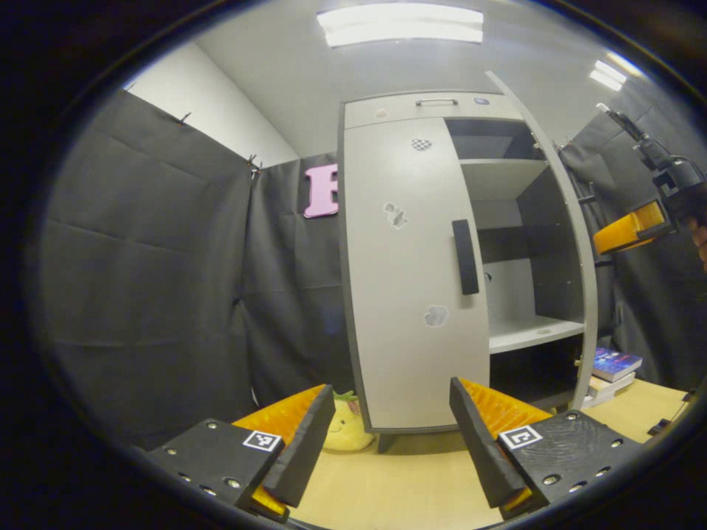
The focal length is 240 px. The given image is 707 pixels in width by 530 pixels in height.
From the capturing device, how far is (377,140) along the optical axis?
0.504m

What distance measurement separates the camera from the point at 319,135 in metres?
2.385

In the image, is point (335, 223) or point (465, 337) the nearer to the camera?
point (465, 337)

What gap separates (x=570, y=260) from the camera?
37.6 cm

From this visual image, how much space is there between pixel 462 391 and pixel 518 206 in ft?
2.498

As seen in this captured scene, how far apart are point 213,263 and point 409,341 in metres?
0.910

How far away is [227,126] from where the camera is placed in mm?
1359

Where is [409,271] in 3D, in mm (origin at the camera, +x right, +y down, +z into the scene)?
(105, 15, 438)

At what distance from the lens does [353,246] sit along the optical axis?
1.564ft

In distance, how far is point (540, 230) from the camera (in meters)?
0.508

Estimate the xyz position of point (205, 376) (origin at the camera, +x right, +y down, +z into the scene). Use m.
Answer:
(-0.626, 0.499, 0.721)

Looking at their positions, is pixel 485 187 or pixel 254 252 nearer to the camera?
pixel 485 187

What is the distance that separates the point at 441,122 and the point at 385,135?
15.0 cm

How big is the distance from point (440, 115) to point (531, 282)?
2.067ft

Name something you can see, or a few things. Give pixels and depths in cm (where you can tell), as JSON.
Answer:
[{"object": "wooden table", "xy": [398, 485]}, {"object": "yellow plush toy", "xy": [345, 430], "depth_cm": 49.4}, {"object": "shoe cabinet", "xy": [434, 107], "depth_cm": 47.7}]

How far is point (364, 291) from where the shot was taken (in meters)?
0.461

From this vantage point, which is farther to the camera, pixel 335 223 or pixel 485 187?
pixel 335 223

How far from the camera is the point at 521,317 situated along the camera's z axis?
1.917ft
